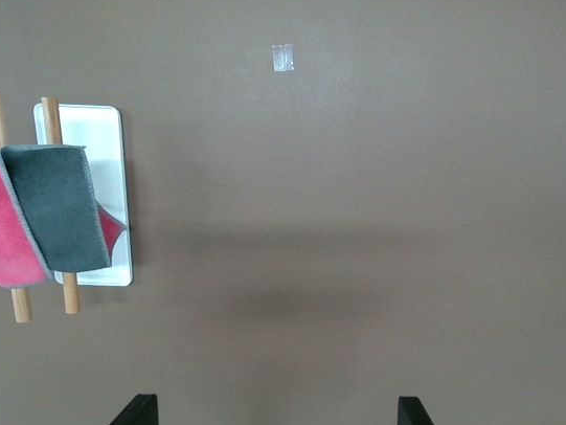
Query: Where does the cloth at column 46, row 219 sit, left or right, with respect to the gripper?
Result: left
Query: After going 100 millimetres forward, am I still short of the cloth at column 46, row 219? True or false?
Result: true
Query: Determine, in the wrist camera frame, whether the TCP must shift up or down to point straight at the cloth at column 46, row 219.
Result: up
